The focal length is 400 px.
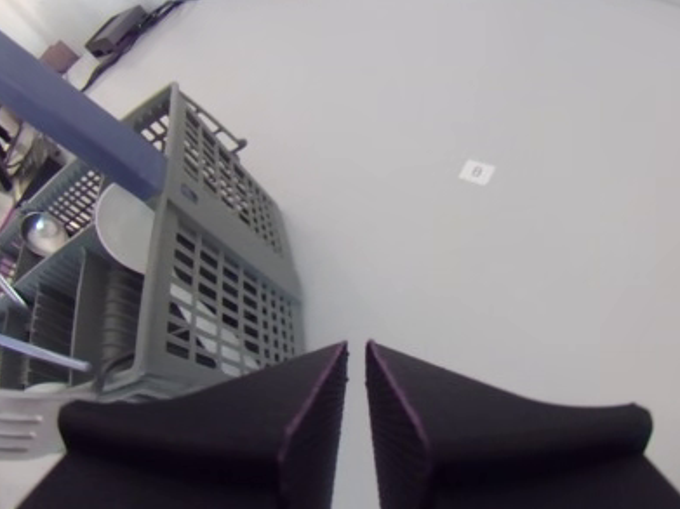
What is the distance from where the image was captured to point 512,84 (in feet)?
0.780

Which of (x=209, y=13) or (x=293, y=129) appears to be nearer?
(x=293, y=129)

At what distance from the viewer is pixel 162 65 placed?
20.59 inches

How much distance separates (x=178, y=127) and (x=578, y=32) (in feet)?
0.969

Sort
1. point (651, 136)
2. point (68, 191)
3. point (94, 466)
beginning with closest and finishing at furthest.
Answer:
point (94, 466), point (651, 136), point (68, 191)

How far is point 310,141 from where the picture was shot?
0.947 feet

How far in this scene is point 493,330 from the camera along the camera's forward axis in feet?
0.586

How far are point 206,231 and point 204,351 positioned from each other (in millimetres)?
50

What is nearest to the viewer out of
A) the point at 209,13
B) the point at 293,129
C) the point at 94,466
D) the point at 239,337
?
the point at 94,466

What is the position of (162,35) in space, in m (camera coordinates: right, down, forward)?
(-0.343, -0.412, 0.615)

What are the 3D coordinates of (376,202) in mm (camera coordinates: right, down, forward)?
(22, -32, 240)

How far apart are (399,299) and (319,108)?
17.8 cm

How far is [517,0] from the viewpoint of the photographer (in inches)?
10.88

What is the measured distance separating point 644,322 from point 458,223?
11.4 cm

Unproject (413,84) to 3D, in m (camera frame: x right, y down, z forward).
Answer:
(0.054, -0.128, 0.274)

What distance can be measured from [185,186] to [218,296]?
45mm

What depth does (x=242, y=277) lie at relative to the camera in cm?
17.2

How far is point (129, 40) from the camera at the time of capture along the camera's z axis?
0.710 m

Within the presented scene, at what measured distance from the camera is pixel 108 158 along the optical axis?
0.111m

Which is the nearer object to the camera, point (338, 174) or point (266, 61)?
point (338, 174)

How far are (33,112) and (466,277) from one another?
0.200m

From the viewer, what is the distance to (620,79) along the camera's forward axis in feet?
0.667

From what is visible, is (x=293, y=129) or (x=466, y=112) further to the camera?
(x=293, y=129)
